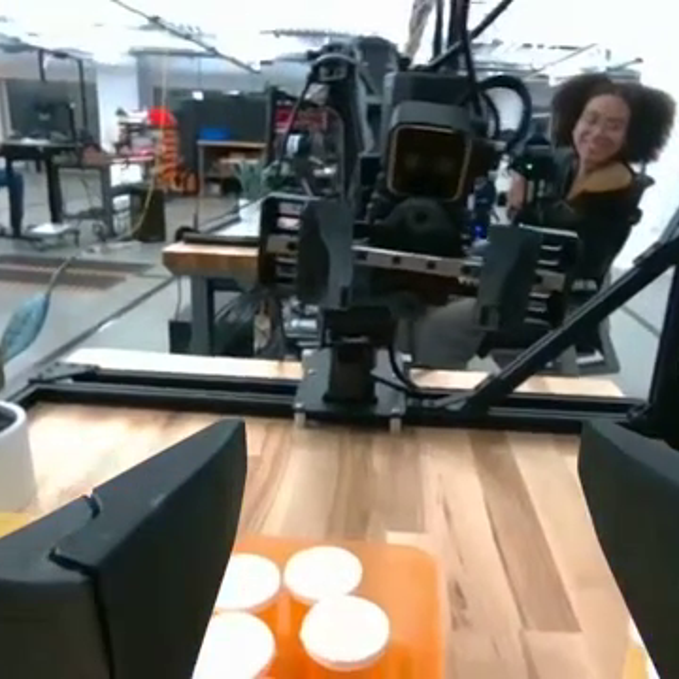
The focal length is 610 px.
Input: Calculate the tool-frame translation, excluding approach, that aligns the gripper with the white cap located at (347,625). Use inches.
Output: Left: 1 in; down: 8 in.
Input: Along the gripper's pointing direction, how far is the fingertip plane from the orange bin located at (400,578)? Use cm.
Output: Approx. 22 cm.
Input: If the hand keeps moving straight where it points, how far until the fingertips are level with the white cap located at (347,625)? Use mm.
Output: Approx. 157 mm.
